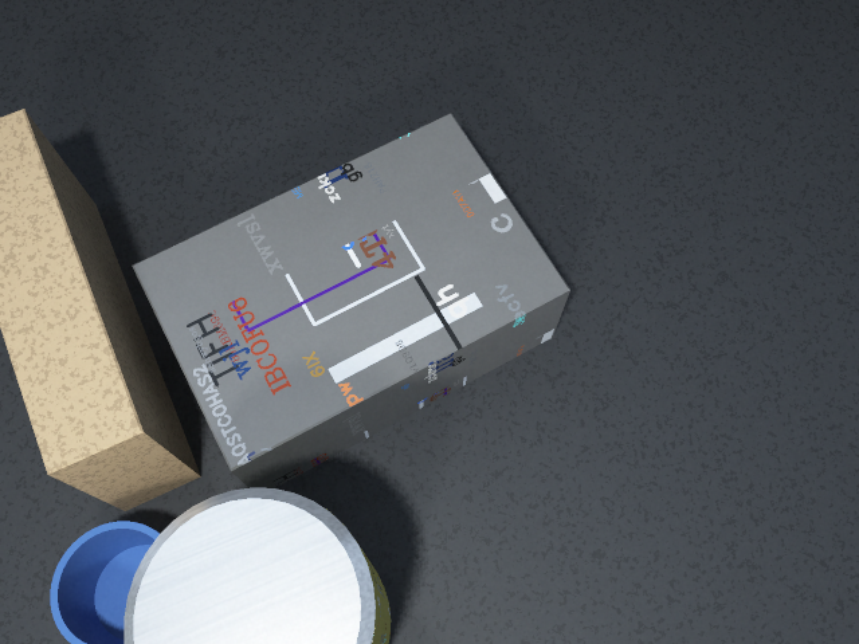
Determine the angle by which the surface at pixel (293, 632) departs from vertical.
about 90 deg

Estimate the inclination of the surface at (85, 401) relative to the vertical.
about 90 deg

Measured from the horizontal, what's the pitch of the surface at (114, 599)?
about 0 deg

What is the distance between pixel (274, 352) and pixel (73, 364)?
about 2.8 inches

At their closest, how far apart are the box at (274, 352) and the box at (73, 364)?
about 0.5 inches

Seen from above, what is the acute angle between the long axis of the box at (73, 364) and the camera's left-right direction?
about 64 deg

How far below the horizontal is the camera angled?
about 69 deg

